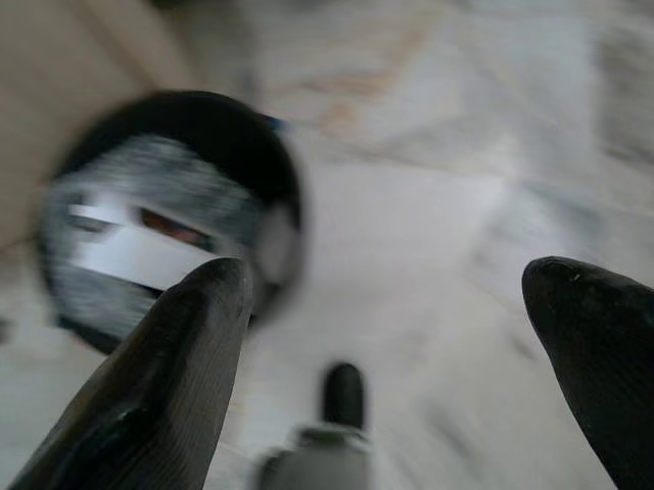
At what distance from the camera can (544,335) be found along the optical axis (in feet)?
0.302

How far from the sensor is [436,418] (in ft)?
2.033

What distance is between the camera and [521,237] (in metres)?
0.695

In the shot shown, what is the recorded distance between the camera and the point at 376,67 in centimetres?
83.6

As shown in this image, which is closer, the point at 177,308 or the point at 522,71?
the point at 177,308

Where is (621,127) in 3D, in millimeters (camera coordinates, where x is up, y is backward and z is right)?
(212, -806, 578)

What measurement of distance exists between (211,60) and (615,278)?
91.6cm

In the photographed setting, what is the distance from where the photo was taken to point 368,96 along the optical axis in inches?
32.55

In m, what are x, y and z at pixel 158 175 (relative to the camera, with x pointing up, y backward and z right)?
(0.074, -0.502, -0.202)

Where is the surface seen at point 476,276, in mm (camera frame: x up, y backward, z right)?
(-65, -667, 244)

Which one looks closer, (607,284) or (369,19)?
(607,284)

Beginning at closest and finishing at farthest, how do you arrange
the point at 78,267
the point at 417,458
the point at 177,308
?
the point at 177,308
the point at 78,267
the point at 417,458

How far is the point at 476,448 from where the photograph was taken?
0.607 metres

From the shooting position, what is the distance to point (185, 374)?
0.062 m

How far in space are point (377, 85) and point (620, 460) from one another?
83.5 centimetres

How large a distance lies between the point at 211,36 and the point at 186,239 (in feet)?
1.771

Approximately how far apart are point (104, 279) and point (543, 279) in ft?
1.526

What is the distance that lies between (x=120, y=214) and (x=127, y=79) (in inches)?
6.07

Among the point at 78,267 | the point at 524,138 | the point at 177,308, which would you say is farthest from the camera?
the point at 524,138

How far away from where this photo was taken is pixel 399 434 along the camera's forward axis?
61.9 cm

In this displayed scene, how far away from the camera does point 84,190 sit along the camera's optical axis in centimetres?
45.5

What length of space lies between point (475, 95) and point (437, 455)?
0.651 meters

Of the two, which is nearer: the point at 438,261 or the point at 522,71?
the point at 438,261
